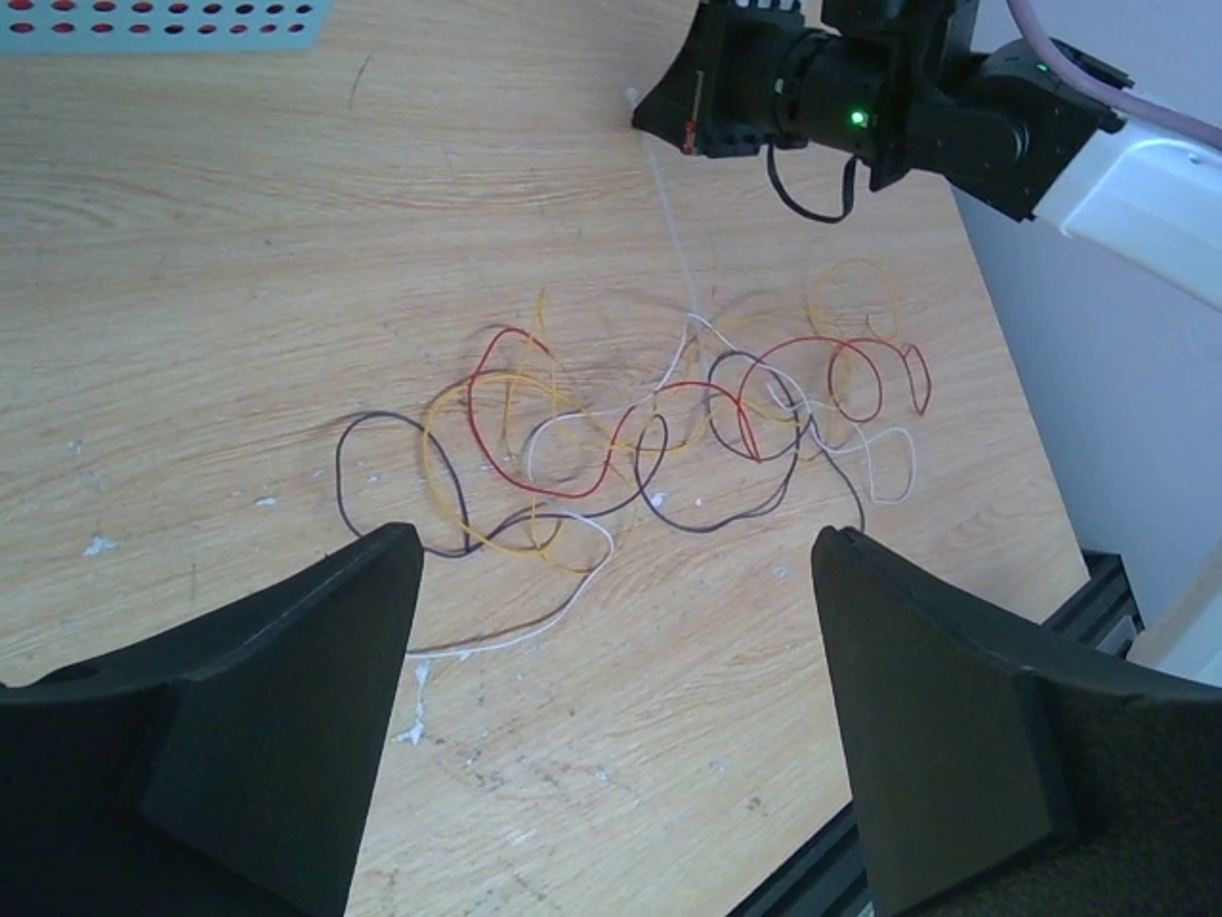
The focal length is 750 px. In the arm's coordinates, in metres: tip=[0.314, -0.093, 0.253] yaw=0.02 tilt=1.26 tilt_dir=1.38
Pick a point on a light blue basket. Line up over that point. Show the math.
Light blue basket: at (83, 29)
Going straight down, the gripper lands at: (306, 636)
Gap right in the image ≈ -0.133 m
Gap up in the image ≈ 0.253 m
Image right, in the arm's axes = (cos(yaw), sin(yaw)) = (cos(0.02), sin(0.02)) = (1.000, 0.020)
Image up, in the arm's axes = (-sin(yaw), cos(yaw)) = (-0.020, 1.000)
Move = gap right × image right + gap up × image up = -0.133 × (1.000, 0.020) + 0.253 × (-0.020, 1.000) = (-0.138, 0.250) m
Goal = tip + move = (0.314, -0.093) + (-0.138, 0.250) = (0.176, 0.157) m
Length of the move = √((-0.138)² + 0.250²) = 0.286 m
Lined up before moving (within 0.02 m)? 0.286 ≥ 0.02, so no
